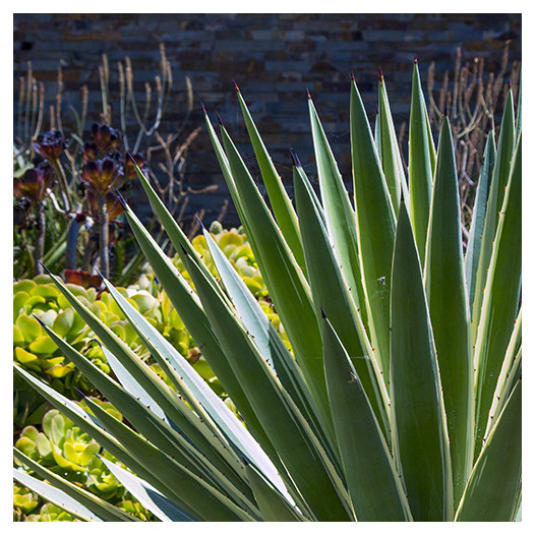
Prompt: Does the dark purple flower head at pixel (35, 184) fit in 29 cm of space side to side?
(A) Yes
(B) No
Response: A

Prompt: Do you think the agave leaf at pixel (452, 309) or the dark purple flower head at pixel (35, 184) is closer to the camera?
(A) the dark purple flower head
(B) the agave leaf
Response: B

